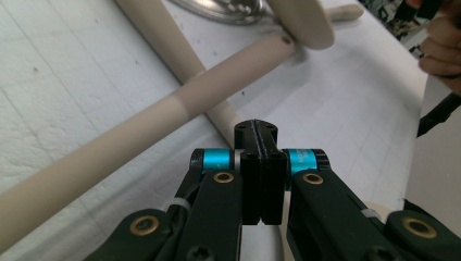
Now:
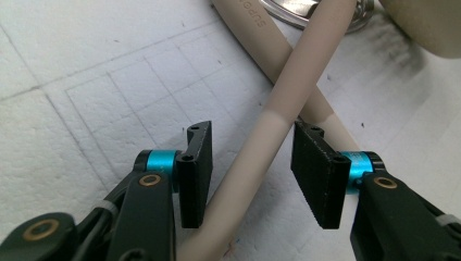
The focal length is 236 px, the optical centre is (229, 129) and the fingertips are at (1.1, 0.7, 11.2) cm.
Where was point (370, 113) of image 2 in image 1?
[252, 86]
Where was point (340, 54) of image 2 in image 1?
[230, 39]
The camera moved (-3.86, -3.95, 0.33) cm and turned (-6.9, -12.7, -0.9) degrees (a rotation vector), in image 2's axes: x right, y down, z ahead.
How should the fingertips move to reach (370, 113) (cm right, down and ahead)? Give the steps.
In image 1: (252, 86)
Lens distortion: small
With the camera's turn undone = (252, 86) rotated by (6.9, 12.7, 0.9) degrees = (310, 54)
Disparity in x = 310 - 370 = -60 px
Pixels from centre = 310 - 229 = 81 px
Depth = (focal length * move right - pixels from centre * move ahead) / disparity = (236 * (-3.86) - 81 * 0.33) / (-60) = (-910.96 - 26.73) / (-60) = -937.69 / (-60) = 15.6 cm
Right of the camera = (x - centre x) * depth / focal length = (370 - 229) * 15.6 / 236 = 9.3 cm
Down from the camera = (y - centre y) * depth / focal length = (113 - 129) * 15.6 / 236 = -1.1 cm
From the fingertips = (right, down, depth) - fingertips = (9.3, -1.1, 15.6) - (1.1, 0.7, 11.2) = (8.2, -1.8, 4.4) cm
If I closed now, would that point be between the fingertips? no
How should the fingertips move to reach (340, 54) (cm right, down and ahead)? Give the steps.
In image 1: (230, 39)
Lens distortion: small
With the camera's turn undone = (230, 39) rotated by (6.9, 12.7, 0.9) degrees = (287, 2)
Disparity in x = 287 - 340 = -53 px
Pixels from centre = 287 - 229 = 58 px
Depth = (focal length * move right - pixels from centre * move ahead) / disparity = (236 * (-3.86) - 58 * 0.33) / (-53) = (-910.96 - 19.14) / (-53) = -930.1 / (-53) = 17.5 cm
Right of the camera = (x - centre x) * depth / focal length = (340 - 229) * 17.5 / 236 = 8.2 cm
Down from the camera = (y - centre y) * depth / focal length = (54 - 129) * 17.5 / 236 = -5.6 cm
From the fingertips = (right, down, depth) - fingertips = (8.2, -5.6, 17.5) - (1.1, 0.7, 11.2) = (7.1, -6.3, 6.3) cm
If I closed now, would that point be between the fingertips? no
